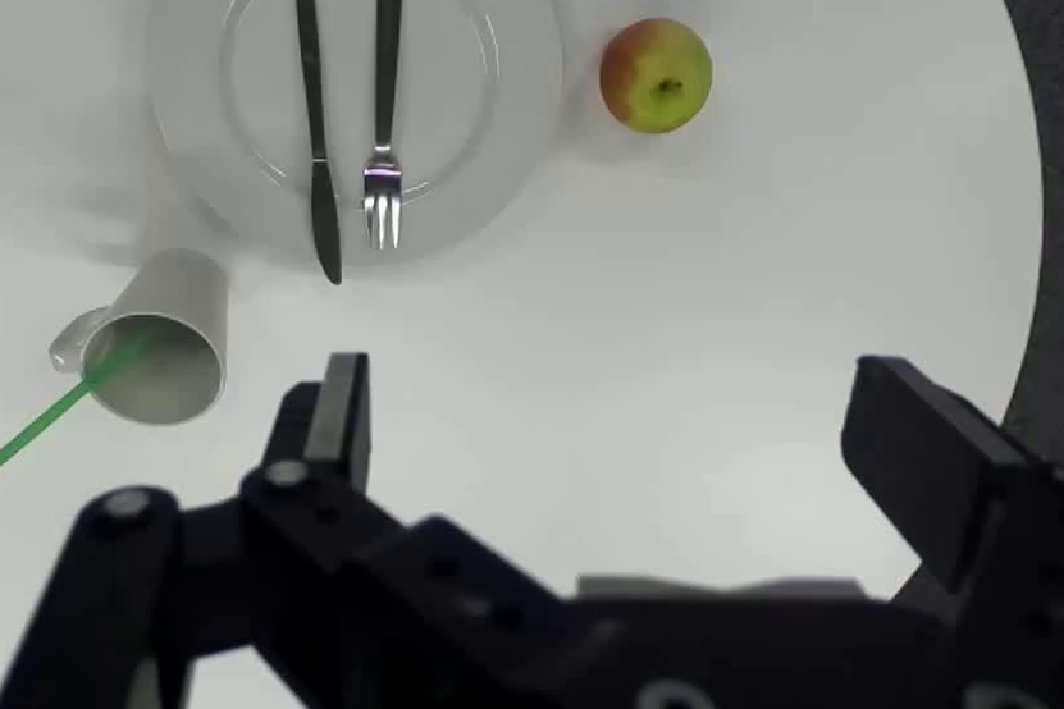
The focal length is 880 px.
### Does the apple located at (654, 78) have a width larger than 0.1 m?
no

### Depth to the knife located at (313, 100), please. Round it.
0.56 m

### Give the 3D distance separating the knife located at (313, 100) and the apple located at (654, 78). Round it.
0.21 m

